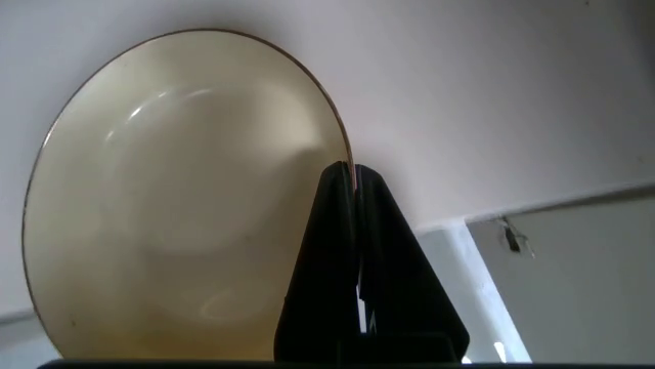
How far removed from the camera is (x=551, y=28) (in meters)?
0.14

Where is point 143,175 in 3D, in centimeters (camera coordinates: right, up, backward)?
(-9.1, 0.4, -16.7)

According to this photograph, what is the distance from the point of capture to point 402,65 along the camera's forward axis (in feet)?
0.47

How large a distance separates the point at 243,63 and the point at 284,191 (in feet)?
0.20

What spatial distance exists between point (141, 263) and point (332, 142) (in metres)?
0.11

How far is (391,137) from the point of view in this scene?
0.14 m

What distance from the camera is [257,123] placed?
6.27 inches

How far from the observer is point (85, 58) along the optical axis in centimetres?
16.6

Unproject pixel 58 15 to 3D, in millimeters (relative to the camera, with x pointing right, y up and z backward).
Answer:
(-137, 86, -171)

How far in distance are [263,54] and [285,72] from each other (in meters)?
0.01

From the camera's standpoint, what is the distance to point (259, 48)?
14.2 centimetres

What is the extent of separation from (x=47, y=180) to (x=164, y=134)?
52mm

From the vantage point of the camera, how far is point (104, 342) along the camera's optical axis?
0.14 meters

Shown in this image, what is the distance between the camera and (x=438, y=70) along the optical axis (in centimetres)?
14.3

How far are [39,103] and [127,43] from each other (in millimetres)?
54

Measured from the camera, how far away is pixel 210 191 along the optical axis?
0.17m

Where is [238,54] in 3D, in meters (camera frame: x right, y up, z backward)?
(-0.038, 0.057, -0.148)

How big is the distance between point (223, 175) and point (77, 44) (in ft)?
0.33
